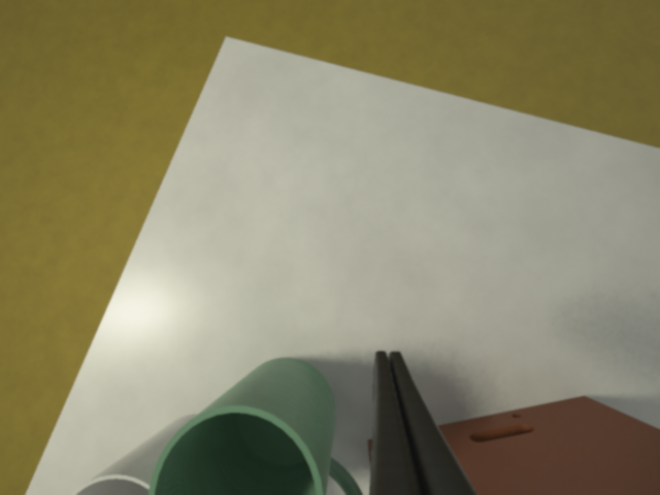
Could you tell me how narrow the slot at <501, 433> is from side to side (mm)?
about 12 millimetres
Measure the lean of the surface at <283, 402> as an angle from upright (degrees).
about 0 deg
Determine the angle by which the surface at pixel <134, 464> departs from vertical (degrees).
about 1 deg
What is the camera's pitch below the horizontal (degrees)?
about 80 deg
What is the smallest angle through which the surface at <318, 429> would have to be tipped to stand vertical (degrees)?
about 0 deg
